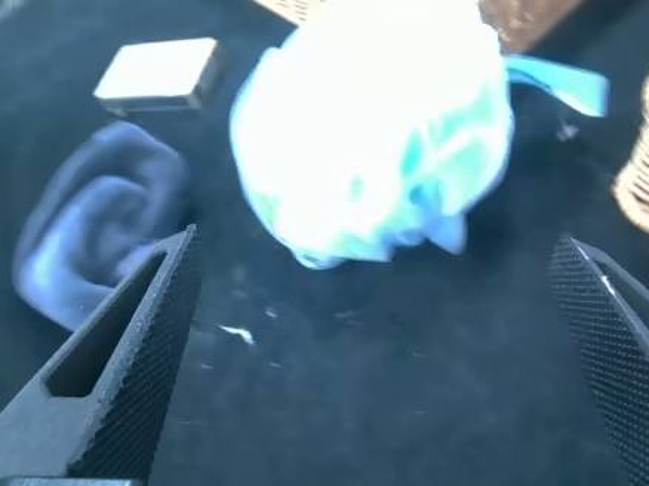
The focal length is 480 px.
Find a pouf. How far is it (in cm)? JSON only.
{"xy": [374, 126], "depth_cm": 20.7}
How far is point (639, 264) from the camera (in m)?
0.229
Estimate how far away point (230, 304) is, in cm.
28.5
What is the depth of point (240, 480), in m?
0.234
